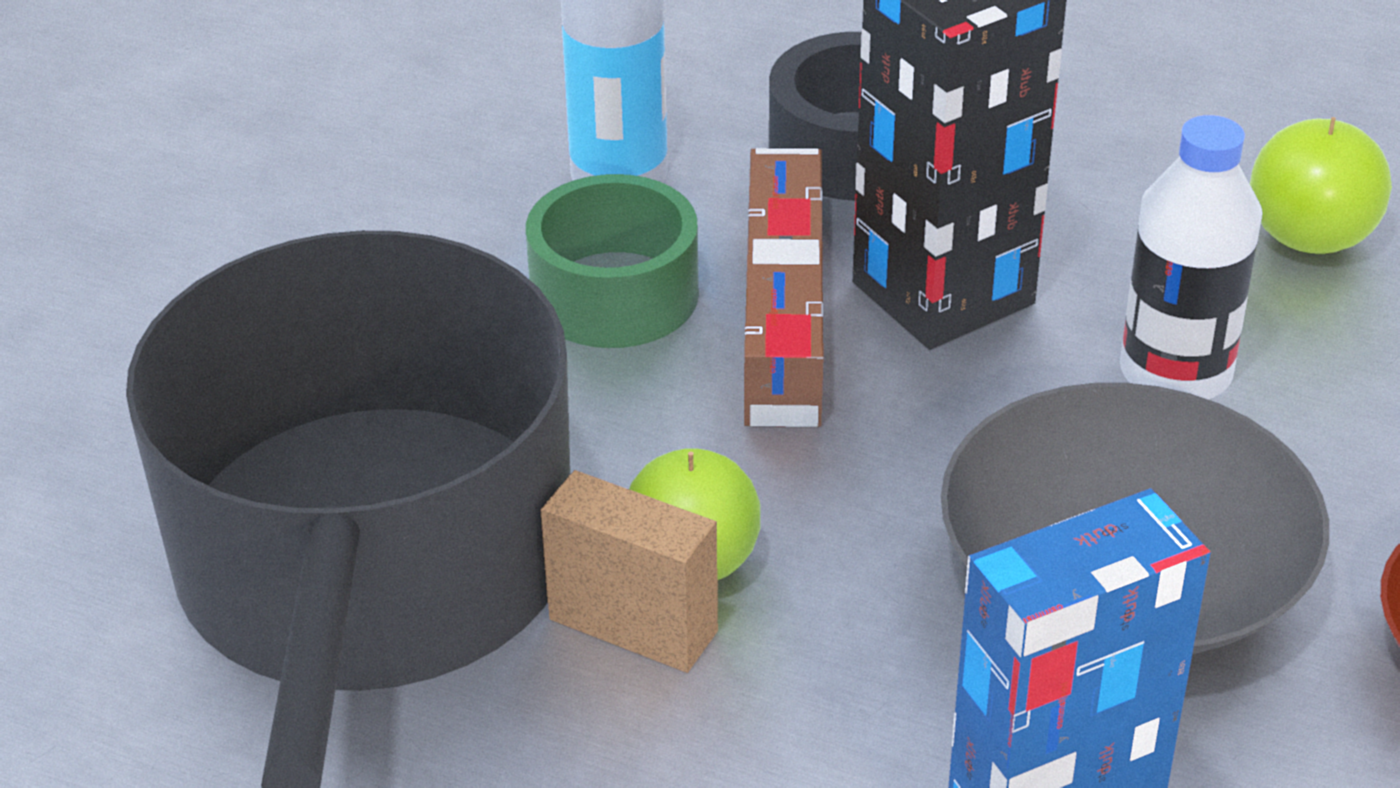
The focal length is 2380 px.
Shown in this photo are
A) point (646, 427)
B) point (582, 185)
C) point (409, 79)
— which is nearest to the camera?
point (646, 427)

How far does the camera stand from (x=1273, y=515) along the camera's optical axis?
3.733 feet

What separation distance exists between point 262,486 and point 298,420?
0.155ft

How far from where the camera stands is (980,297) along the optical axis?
126.4cm

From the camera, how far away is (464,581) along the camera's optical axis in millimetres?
1063

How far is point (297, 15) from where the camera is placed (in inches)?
60.12

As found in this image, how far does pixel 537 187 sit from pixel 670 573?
392mm

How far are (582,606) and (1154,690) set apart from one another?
0.943 ft

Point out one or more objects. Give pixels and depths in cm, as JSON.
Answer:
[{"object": "bowl", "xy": [1135, 452], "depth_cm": 118.0}, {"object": "box", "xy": [631, 570], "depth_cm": 106.7}]

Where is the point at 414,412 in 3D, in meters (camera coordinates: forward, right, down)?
(1.227, -0.147, 0.010)

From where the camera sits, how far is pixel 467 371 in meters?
1.201

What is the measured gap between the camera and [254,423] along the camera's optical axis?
47.28 inches

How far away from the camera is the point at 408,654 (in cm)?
107.7

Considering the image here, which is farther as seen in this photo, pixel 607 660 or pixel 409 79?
pixel 409 79

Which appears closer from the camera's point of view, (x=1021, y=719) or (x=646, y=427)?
(x=1021, y=719)

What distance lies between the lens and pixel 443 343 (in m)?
1.195

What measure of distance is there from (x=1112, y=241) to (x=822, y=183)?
0.551 ft

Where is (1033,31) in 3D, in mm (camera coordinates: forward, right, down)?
(1168, 164, -178)
